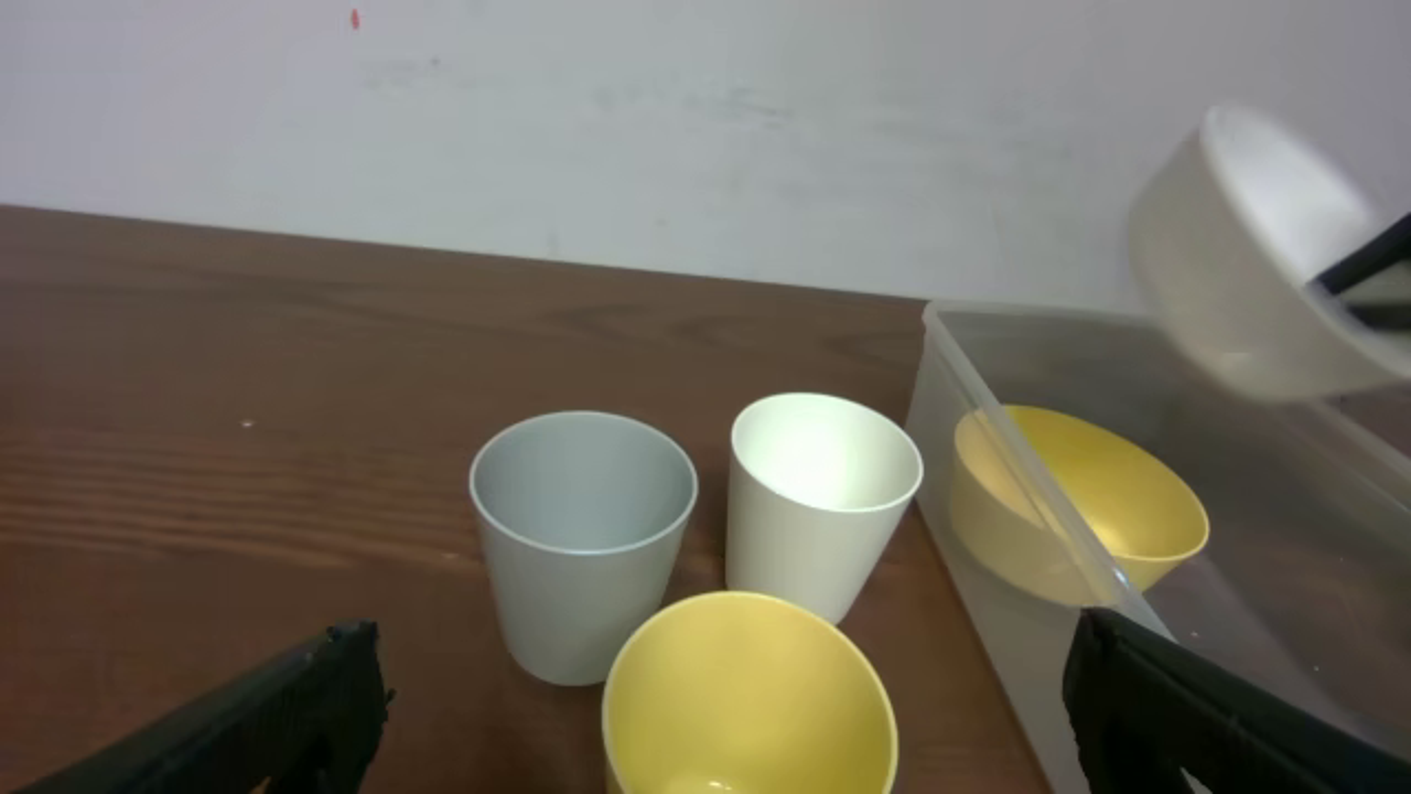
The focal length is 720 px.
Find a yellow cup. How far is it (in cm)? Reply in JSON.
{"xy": [746, 706], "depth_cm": 22.6}
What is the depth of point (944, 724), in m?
0.281
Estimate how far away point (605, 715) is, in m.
0.177
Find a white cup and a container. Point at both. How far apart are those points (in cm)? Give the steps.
White cup: pixel (825, 459), depth ≈ 32.1 cm
Container: pixel (1286, 603), depth ≈ 34.4 cm
Difference across the image ≈ 24.0 cm
Depth difference = 34.4 − 32.1 = 2.3 cm
Straight-line distance = √(difference across the image² + depth difference²) = √(24.0² + 2.3²) = 24.1 cm
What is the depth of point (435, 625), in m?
0.289
